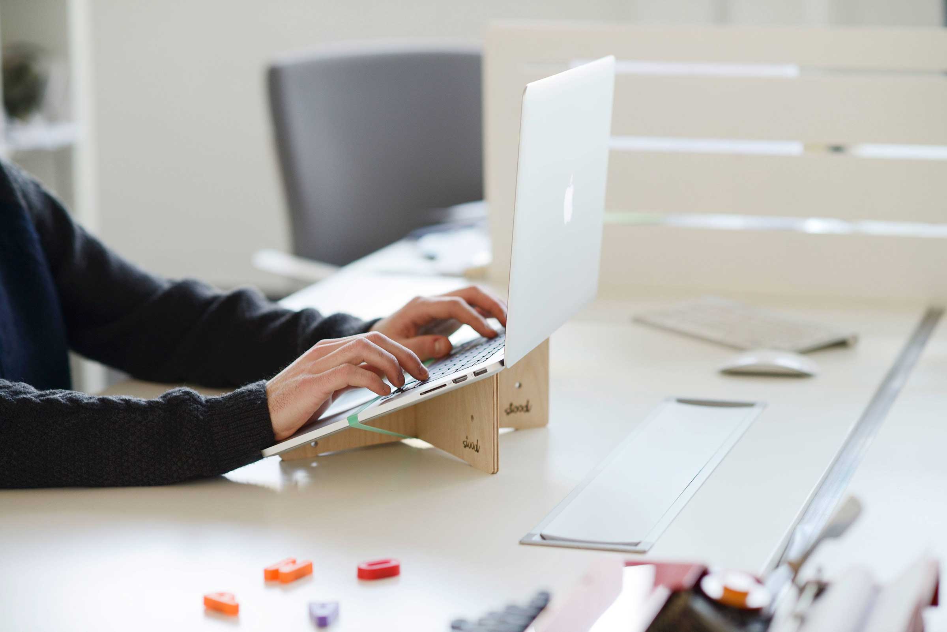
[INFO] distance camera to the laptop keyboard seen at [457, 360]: 5 feet
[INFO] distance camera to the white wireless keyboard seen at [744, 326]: 6 feet
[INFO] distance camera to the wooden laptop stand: 5 feet
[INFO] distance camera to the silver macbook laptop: 4 feet
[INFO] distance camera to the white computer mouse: 6 feet
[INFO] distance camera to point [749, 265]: 7 feet
